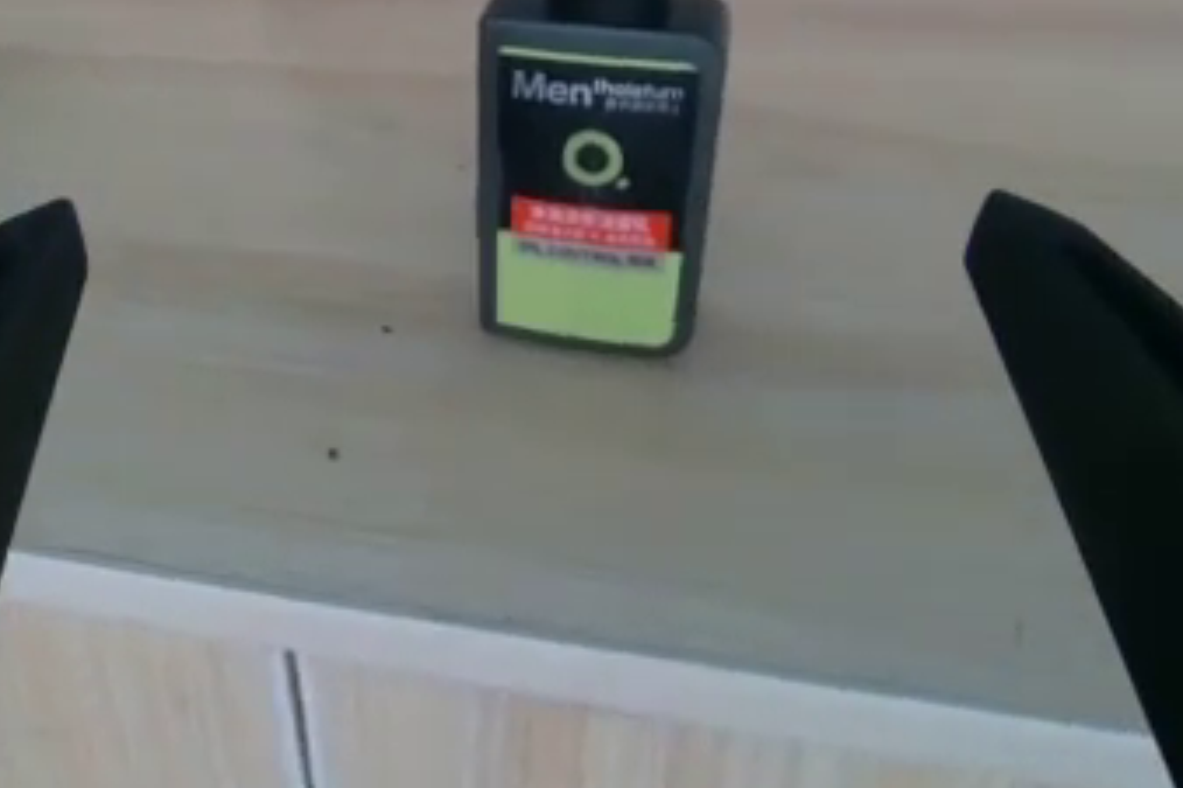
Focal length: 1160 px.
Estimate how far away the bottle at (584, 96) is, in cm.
29.4
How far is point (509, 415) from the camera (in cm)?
31.6
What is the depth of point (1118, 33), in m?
0.512
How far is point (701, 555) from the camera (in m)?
0.273
